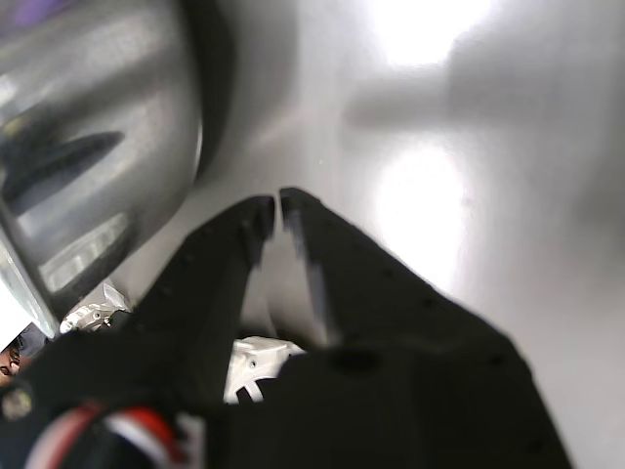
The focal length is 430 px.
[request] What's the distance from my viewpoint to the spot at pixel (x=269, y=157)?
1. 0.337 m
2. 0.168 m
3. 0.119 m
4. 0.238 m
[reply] 2.
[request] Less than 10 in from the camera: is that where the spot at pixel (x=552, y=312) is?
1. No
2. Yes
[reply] 2.
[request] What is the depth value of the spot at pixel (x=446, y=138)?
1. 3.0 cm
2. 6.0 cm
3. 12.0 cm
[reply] 3.
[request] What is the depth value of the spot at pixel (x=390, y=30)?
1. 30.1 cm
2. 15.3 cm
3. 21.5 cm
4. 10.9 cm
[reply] 4.
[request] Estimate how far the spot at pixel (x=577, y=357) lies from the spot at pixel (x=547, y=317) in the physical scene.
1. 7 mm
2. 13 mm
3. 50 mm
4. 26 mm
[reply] 4.
